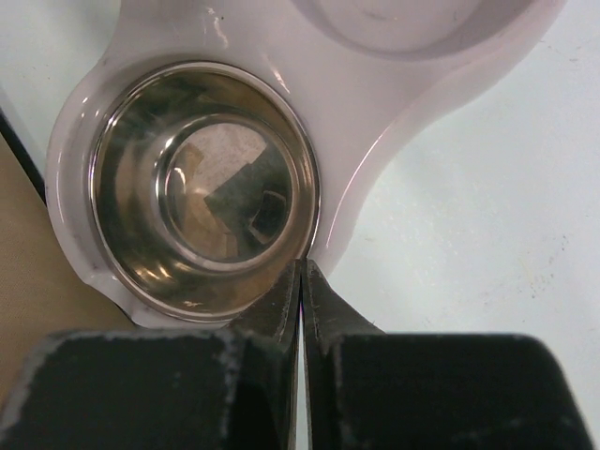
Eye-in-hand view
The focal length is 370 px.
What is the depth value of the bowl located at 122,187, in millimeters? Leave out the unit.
184
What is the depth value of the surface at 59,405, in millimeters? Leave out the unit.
31
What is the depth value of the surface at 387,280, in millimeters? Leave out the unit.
214
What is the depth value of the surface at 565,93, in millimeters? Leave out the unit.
190
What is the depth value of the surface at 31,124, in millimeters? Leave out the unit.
217
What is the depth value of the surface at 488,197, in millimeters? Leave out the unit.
201
